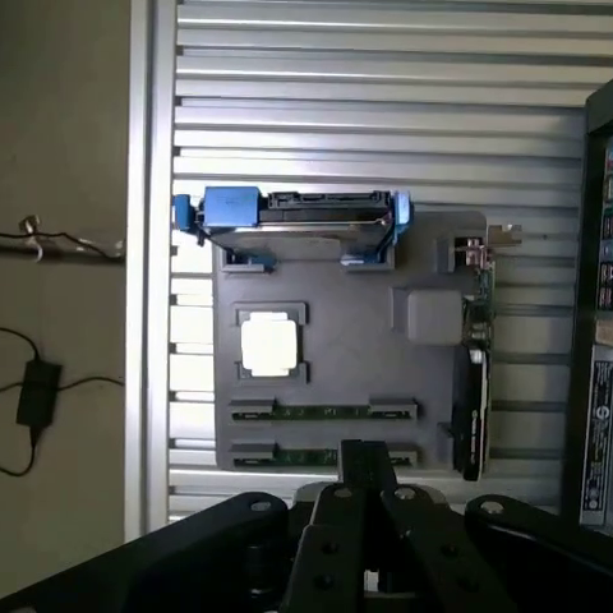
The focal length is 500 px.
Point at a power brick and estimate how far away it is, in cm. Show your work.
Location: (40, 390)
Endpoints: (31, 430), (45, 362)
Span in pixels = √((45 − 31)² + (430 − 362)²) = 69 px
Actual span ≈ 17.9 cm
Depth = focal length × actual span / span in pixels = 500 × 17.9 / 69 = 129.7 cm
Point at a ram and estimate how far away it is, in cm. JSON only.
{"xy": [319, 411], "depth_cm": 39.9}
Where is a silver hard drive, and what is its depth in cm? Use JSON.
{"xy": [290, 211], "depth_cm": 25.0}
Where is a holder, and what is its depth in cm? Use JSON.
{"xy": [336, 287], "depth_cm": 39.8}
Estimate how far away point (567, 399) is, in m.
0.395
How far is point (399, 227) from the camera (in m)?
0.252
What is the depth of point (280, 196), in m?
0.251
